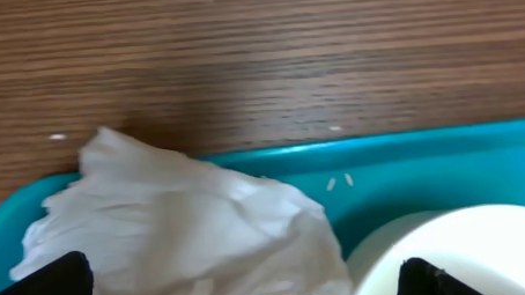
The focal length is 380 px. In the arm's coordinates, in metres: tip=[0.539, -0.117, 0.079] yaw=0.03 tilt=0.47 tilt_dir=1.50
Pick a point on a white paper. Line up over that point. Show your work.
White paper: pixel (205, 238)
Spot straight below the gripper: (237, 231)
Error right in the picture ≈ -0.011 m
Error up in the picture ≈ -0.003 m
Picture right, in the arm's axes = (cos(yaw), sin(yaw)) = (cos(0.03), sin(0.03)) = (1.000, 0.030)
Picture up, in the arm's axes = (-sin(yaw), cos(yaw)) = (-0.030, 1.000)
Move = error right · picture right + error up · picture up = -0.011 · (1.000, 0.030) + (-0.003) · (-0.030, 1.000) = (-0.011, -0.003) m
New position = tip + move = (0.539, -0.117) + (-0.011, -0.003) = (0.528, -0.120) m
Length of the move = √((-0.011)² + (-0.003)²) = 0.011 m
Lined up already (within 0.02 m)? 0.011 < 0.02, so yes
